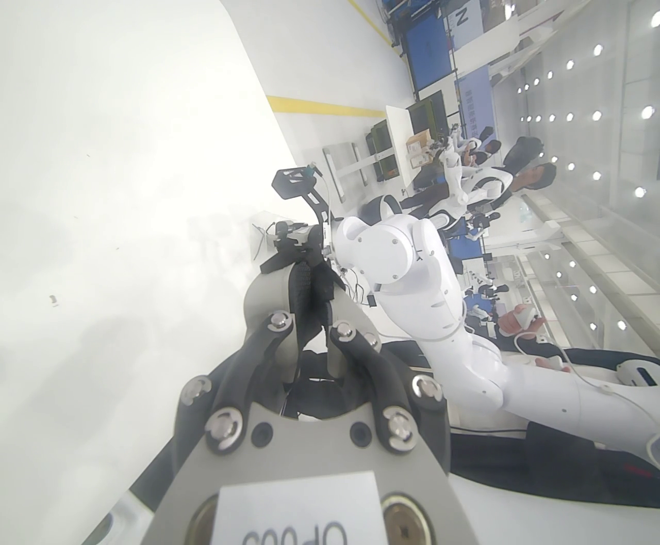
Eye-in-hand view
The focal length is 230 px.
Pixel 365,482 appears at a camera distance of fifty-two millimetres.
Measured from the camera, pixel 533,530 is two hundred fifty-six millimetres away.
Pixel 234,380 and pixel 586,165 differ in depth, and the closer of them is pixel 234,380.
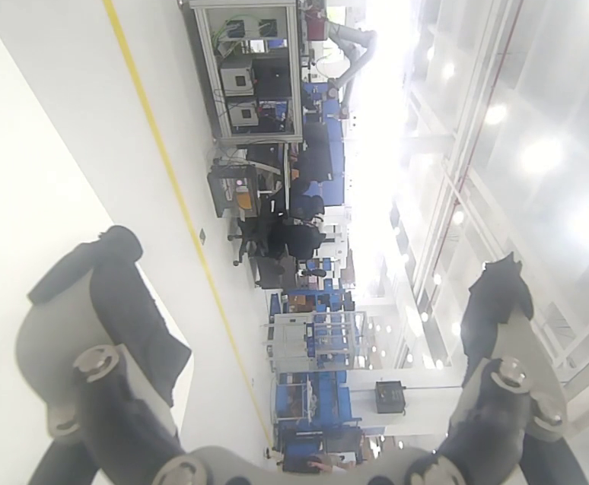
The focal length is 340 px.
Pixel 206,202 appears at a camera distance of three thousand fifty-two millimetres.
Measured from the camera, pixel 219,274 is three thousand three hundred sixty-six millimetres away.
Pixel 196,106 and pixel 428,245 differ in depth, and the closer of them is pixel 196,106.
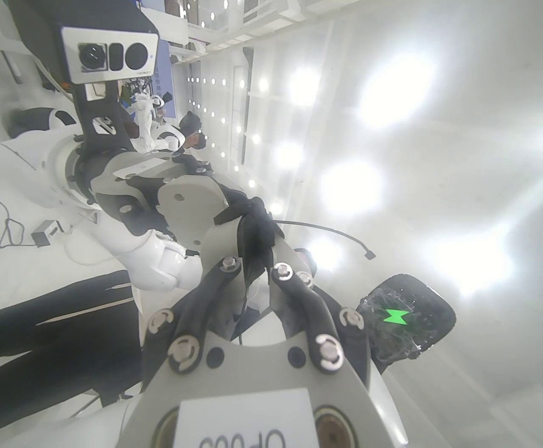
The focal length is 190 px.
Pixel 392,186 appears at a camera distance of three thousand three hundred eighty-five millimetres.
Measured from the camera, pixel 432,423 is three thousand one hundred thirty-one millimetres away.
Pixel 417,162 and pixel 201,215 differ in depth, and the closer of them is pixel 201,215.
